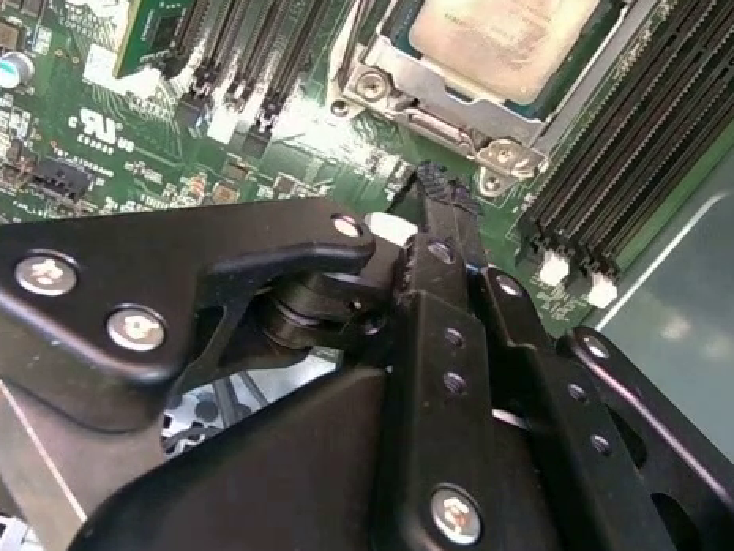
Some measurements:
Of the pale silver-grey cpu at x=512, y=3 and the surface at x=703, y=518, the one sitting further away is the pale silver-grey cpu at x=512, y=3.
The estimated distance from the pale silver-grey cpu at x=512, y=3 to the shiny silver cpu cover at x=441, y=100 is 0.033 metres.
From the surface at x=578, y=201 to the surface at x=161, y=466 it is 0.174 metres.
Of the surface at x=161, y=466 and the shiny silver cpu cover at x=441, y=100, the more distant from the viewpoint is the shiny silver cpu cover at x=441, y=100.
The surface at x=273, y=73 and the surface at x=703, y=518 sit about 0.154 metres from each other.
The estimated distance from the surface at x=213, y=97 to the surface at x=24, y=210 is 0.086 metres.
In camera coordinates, the surface at x=2, y=441 has a depth of 0.070 metres.
The range from the camera to the surface at x=273, y=73 is 0.184 metres.
